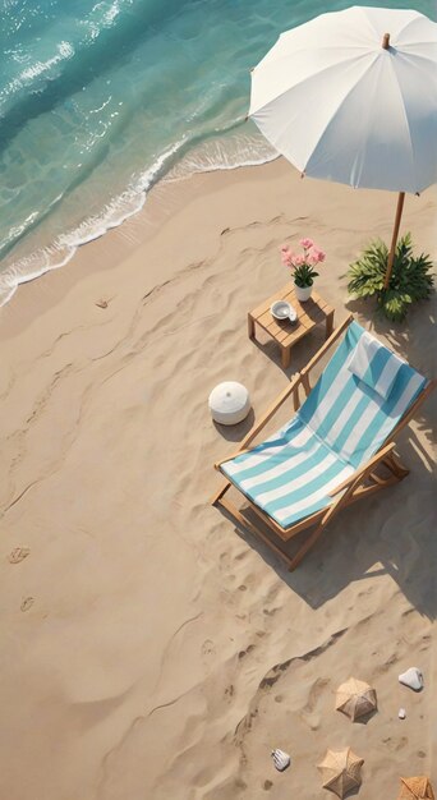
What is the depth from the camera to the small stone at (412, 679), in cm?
504.7
